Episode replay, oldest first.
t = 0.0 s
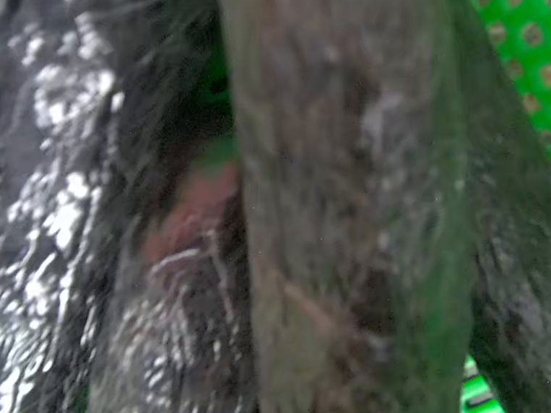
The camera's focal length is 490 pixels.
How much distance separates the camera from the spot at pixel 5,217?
0.084 m

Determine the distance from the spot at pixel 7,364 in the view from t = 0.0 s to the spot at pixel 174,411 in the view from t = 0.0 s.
0.031 m

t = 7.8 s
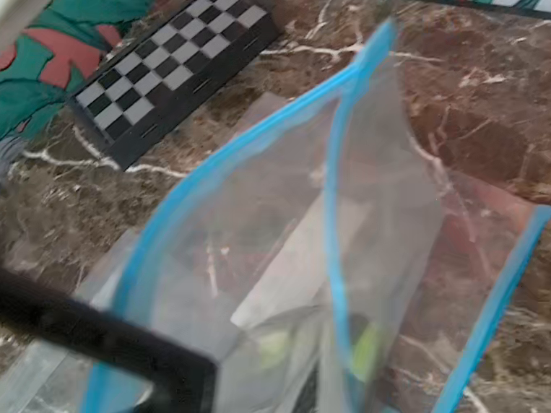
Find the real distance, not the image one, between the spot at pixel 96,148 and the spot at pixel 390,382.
0.432 m

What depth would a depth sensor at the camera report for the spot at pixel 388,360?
0.363 m

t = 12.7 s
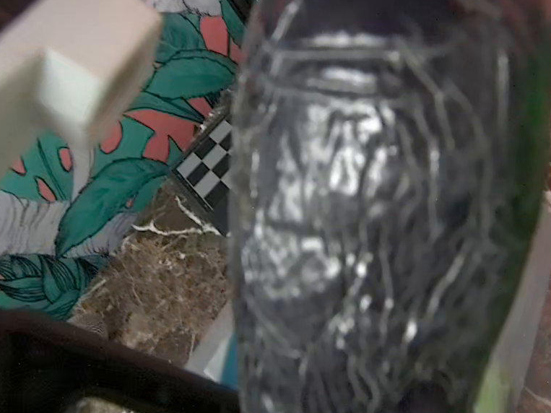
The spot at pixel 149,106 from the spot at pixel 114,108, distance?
0.629 m

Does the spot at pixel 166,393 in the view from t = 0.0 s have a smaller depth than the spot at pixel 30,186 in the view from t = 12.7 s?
yes

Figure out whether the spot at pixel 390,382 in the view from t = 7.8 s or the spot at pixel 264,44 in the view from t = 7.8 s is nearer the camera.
the spot at pixel 390,382 in the view from t = 7.8 s

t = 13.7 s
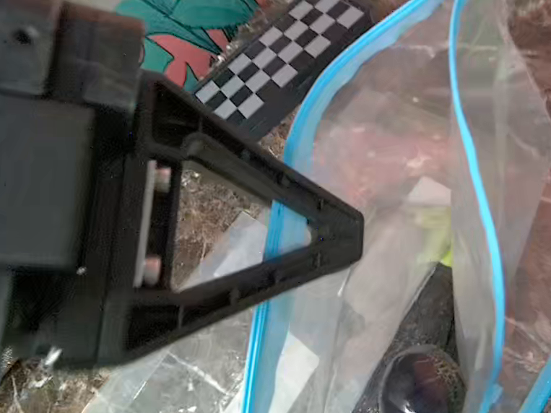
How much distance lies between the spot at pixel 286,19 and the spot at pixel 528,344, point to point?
0.490 m

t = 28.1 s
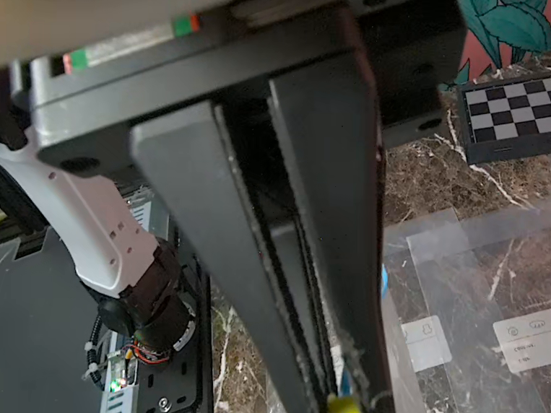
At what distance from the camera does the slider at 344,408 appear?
0.096 m

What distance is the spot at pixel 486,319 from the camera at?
0.504 m

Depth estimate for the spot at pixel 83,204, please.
0.472 m

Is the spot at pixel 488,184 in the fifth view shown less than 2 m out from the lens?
yes

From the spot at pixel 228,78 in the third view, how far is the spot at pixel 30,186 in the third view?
0.321 m

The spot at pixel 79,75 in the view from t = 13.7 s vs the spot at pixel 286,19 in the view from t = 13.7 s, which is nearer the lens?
the spot at pixel 79,75 in the view from t = 13.7 s

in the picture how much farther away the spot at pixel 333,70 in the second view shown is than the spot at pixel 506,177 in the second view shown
0.137 m

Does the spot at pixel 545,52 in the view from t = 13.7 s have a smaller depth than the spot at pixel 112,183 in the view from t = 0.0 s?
no

